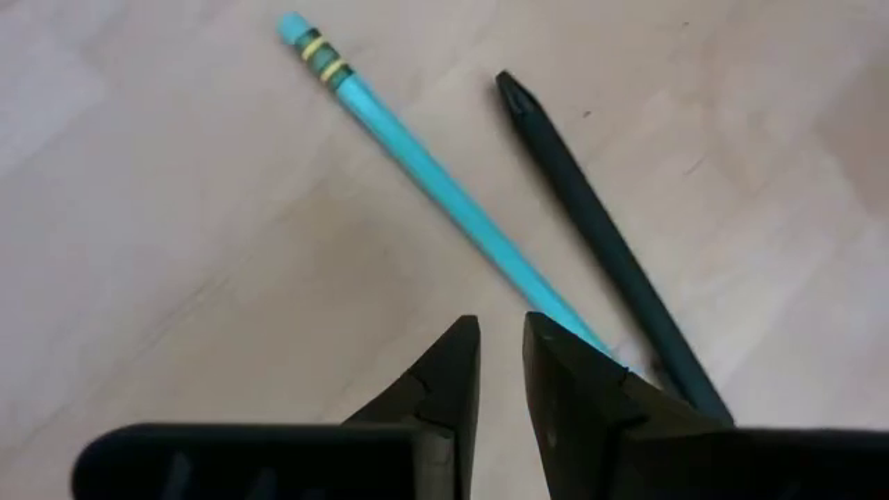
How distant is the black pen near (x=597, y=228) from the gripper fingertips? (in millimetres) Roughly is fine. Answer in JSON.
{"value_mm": 49}
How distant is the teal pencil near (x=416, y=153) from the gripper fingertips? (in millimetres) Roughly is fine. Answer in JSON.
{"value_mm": 50}
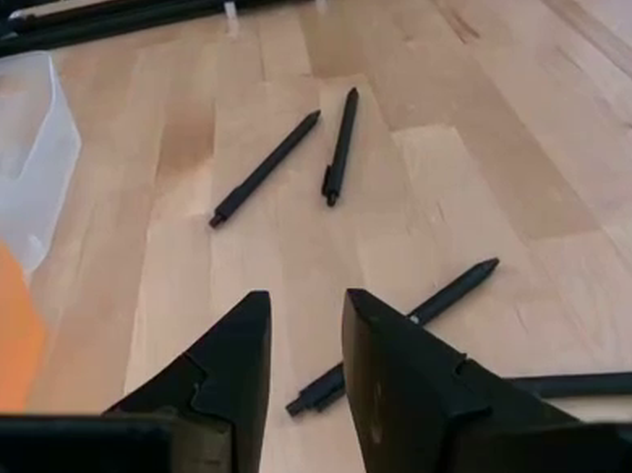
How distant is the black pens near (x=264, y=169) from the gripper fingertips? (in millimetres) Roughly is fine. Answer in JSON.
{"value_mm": 286}
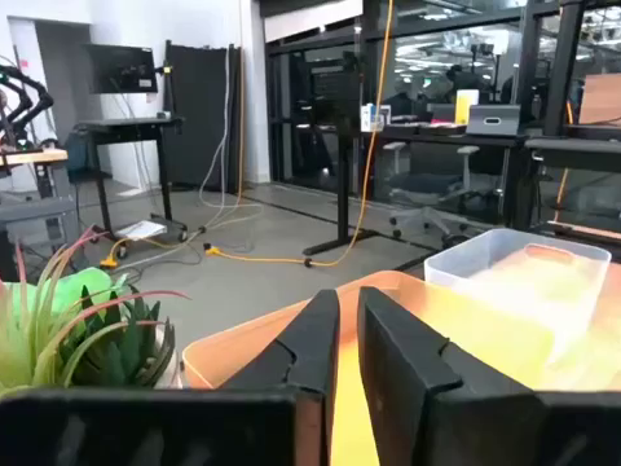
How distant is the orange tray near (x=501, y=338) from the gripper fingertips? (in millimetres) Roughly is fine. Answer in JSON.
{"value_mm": 310}
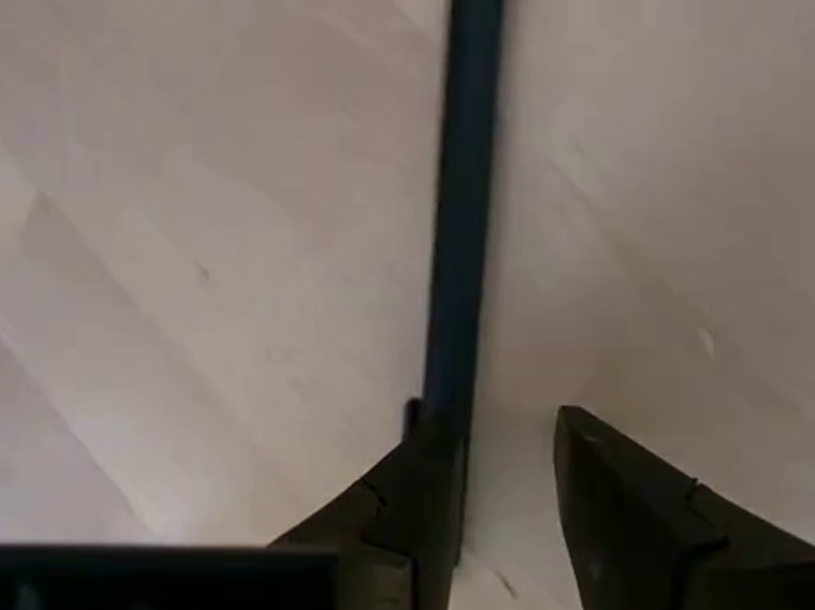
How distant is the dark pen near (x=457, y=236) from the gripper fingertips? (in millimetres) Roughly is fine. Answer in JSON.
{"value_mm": 38}
